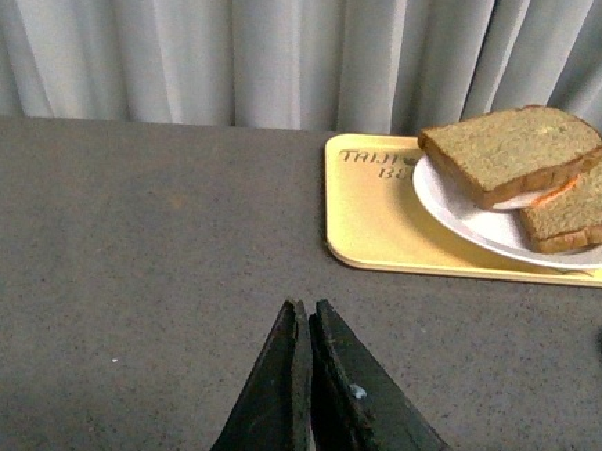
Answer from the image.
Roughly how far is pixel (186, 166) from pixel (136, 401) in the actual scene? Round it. ~31 cm
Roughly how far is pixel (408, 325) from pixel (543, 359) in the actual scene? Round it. ~9 cm
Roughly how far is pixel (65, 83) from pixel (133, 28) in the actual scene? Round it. ~12 cm
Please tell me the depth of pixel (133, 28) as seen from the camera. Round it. ~59 cm
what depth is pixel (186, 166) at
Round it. ~60 cm
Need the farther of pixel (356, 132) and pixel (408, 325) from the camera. Pixel (356, 132)
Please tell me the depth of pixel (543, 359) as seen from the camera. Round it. ~40 cm
